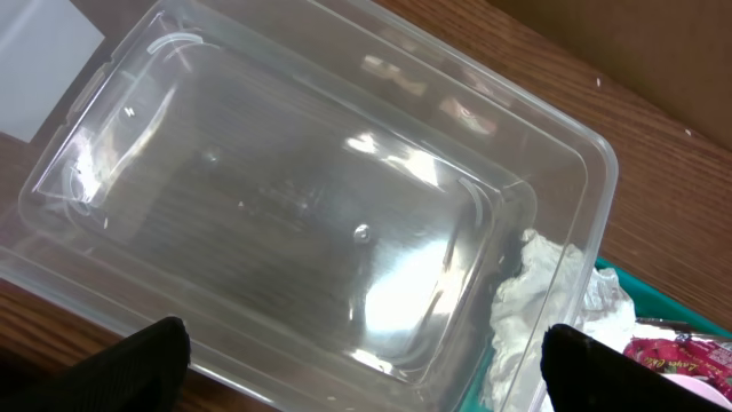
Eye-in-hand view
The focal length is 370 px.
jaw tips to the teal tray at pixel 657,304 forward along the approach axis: 15.7 centimeters
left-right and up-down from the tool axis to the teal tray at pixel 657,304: right 22.9 centimeters; down 12.5 centimeters
